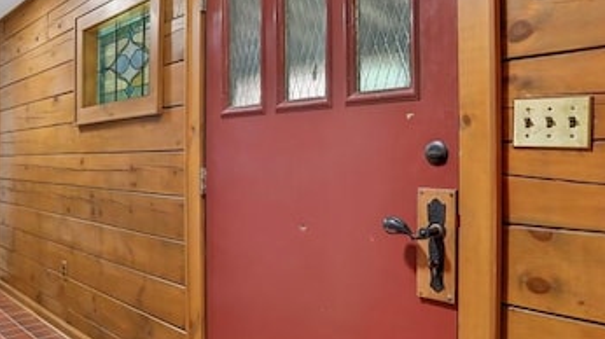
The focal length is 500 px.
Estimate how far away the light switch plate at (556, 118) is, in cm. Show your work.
Opposite edges: (512, 121), (592, 121)
Real span: about 17.8 cm
Span in pixels = 592 - 512 = 80 px
Distance from the camera = focal length * real span / span in pixels = 500 * 17.8 / 80 = 111.2 cm
